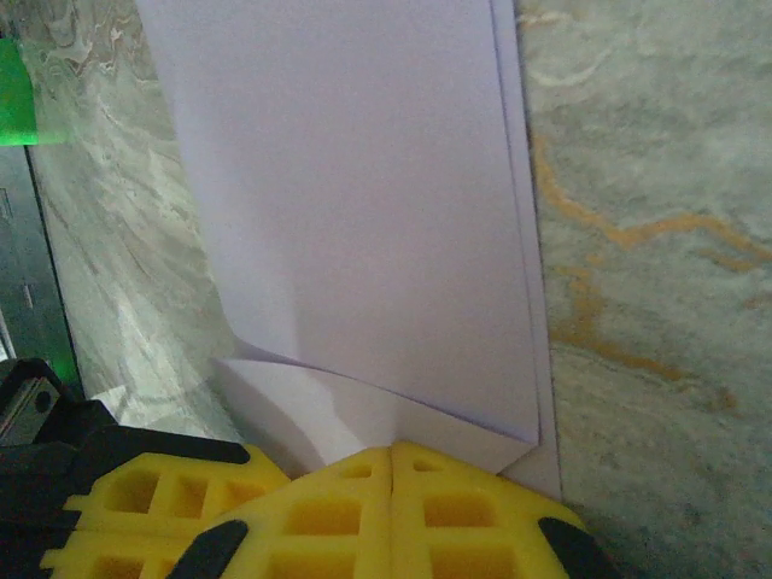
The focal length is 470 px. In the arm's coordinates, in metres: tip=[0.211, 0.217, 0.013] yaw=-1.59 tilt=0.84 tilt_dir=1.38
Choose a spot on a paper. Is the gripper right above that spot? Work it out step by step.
Paper: pixel (362, 216)
Where the gripper would land: (400, 463)
Gap right in the picture ≈ -0.004 m
Gap up in the picture ≈ 0.049 m
Picture right, in the arm's axes = (cos(yaw), sin(yaw)) = (cos(-1.59), sin(-1.59)) = (-0.019, -1.000)
Picture up, in the arm's axes = (-sin(yaw), cos(yaw)) = (1.000, -0.019)
Move = gap right · picture right + gap up · picture up = -0.004 · (-0.019, -1.000) + 0.049 · (1.000, -0.019) = (0.049, 0.003) m
New position = tip + move = (0.211, 0.217) + (0.049, 0.003) = (0.260, 0.220) m
Distance to move = √(0.049² + 0.003²) = 0.049 m
Lined up (within 0.02 m)? 0.049 ≥ 0.02, so no
